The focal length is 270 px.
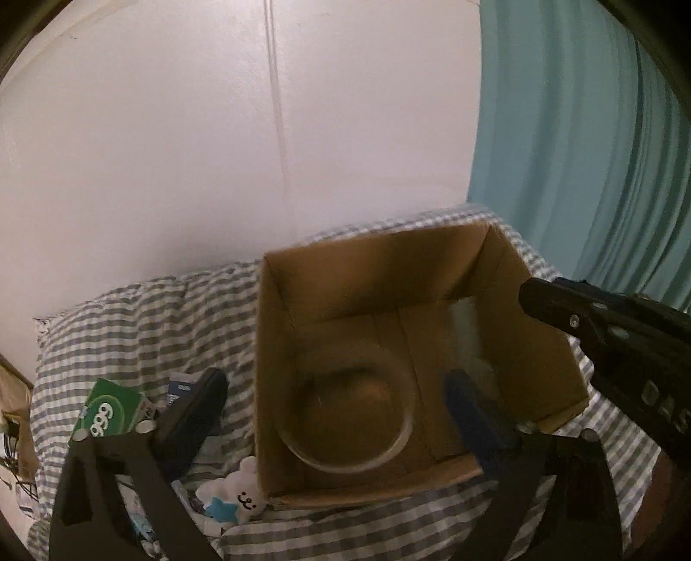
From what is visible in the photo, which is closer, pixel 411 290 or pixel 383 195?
pixel 411 290

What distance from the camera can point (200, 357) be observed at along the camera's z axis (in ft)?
0.885

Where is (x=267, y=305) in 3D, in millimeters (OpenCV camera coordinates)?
(-51, 8, 192)

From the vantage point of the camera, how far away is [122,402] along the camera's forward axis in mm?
169

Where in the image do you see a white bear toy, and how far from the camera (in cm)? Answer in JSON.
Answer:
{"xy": [240, 496], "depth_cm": 15.7}

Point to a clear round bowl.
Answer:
(345, 423)

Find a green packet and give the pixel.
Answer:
(110,414)

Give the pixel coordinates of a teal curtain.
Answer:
(583,151)

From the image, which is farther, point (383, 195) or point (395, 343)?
point (383, 195)

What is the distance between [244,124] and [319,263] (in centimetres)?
20.0

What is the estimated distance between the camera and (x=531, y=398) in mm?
169

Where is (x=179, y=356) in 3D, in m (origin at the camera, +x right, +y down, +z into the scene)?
(-0.183, 0.072, 0.265)

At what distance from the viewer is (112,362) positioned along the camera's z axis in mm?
233

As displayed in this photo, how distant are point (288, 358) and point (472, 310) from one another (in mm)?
204

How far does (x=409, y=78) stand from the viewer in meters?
0.263

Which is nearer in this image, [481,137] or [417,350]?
[417,350]

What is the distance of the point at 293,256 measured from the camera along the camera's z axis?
0.209 metres

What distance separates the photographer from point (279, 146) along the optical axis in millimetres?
286

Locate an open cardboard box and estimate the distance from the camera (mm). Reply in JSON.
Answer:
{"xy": [539, 371], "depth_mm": 162}

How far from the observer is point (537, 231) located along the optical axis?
0.646 meters

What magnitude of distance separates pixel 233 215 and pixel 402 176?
25.2cm

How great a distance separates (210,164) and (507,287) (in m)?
0.349

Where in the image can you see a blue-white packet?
(179, 388)
